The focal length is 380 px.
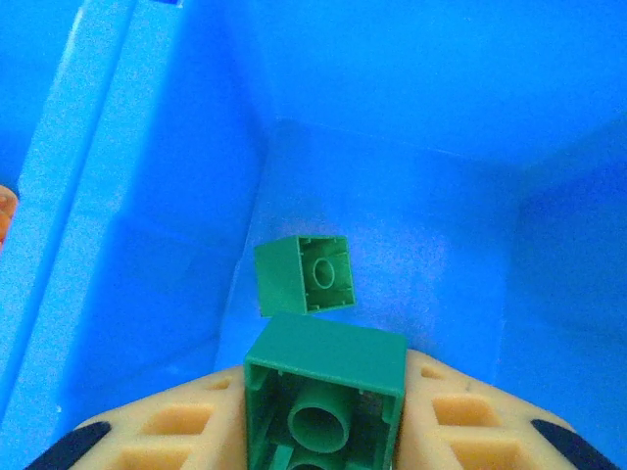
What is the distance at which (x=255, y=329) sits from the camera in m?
0.175

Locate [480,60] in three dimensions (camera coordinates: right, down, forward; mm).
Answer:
(52, -56, 120)

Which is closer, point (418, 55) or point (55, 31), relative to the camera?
point (418, 55)

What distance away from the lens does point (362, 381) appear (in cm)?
7.2

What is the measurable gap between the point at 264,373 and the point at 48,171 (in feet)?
0.196

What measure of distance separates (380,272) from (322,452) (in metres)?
0.103

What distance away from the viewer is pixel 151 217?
8.7cm

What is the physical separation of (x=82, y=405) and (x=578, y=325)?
145 millimetres

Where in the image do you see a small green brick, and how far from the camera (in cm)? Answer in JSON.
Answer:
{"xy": [304, 274], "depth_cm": 15.8}

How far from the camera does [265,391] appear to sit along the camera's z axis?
0.083m

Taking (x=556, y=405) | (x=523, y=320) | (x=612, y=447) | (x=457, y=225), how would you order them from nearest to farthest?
(x=612, y=447)
(x=556, y=405)
(x=523, y=320)
(x=457, y=225)

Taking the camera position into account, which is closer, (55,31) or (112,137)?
(112,137)

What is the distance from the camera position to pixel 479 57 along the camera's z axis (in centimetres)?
11.9

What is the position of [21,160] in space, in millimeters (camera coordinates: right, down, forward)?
(-146, -37, 188)

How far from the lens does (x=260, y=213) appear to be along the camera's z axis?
18.3 centimetres

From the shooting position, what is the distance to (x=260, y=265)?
16.8 cm

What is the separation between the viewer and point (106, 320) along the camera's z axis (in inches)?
3.05

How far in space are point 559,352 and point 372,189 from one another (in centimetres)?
10.0
